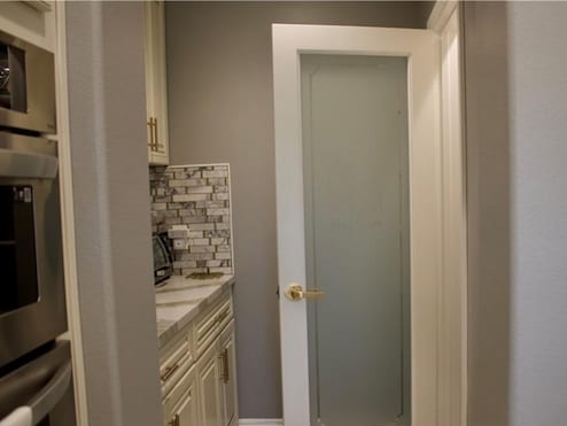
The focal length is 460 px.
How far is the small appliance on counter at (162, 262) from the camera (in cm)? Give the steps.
Endpoints: (157, 234), (160, 284)
Real size ≈ 26.0 cm
Size in pixels = sqrt((160 - 157)^2 + (284 - 234)^2) = 50 px
Depth = focal length * real size / size in pixels = 460 * 26.0 / 50 = 239.2 cm
